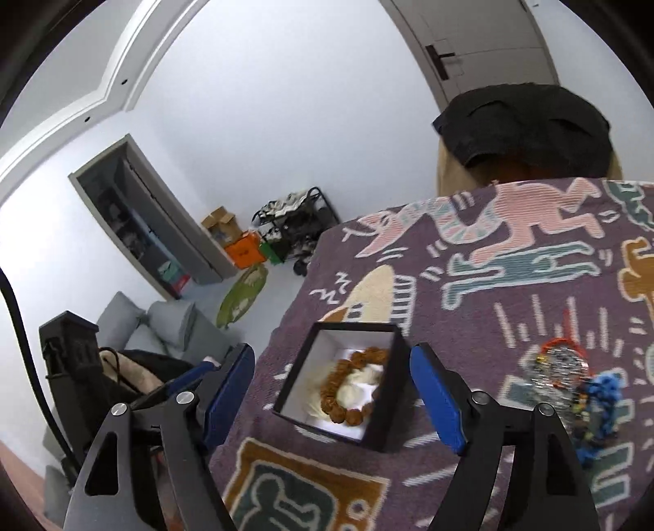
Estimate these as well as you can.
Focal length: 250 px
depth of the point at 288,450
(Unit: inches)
9.3
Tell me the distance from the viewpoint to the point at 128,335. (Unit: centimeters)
140.1
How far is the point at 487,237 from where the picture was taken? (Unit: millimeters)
315
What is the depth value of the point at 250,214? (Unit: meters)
2.246
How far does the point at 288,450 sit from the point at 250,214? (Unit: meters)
2.288
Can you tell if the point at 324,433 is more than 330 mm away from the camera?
No.
